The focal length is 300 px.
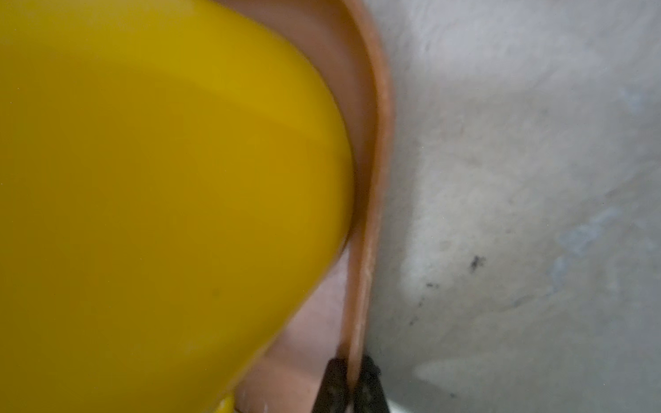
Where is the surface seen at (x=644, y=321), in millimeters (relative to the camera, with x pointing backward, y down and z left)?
(-59, 23, -67)

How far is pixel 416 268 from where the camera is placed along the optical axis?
0.081 m

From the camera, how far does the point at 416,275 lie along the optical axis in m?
0.082

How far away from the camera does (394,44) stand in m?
0.066

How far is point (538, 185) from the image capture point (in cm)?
6.1

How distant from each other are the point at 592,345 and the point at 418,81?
2.73 inches

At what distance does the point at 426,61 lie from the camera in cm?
6.4

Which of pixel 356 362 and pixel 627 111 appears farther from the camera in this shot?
pixel 356 362

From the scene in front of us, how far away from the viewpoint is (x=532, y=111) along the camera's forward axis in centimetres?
5.8

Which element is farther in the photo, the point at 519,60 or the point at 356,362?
the point at 356,362

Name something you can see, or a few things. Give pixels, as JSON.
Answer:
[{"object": "yellow mug", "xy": [112, 177]}]

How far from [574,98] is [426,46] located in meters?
0.030

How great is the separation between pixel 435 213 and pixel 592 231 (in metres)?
0.032

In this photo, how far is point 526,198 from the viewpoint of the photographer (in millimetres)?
63

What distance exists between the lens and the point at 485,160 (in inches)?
2.53

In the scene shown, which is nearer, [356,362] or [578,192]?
[578,192]

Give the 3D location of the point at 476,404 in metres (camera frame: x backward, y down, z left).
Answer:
(-0.083, 0.053, -0.042)
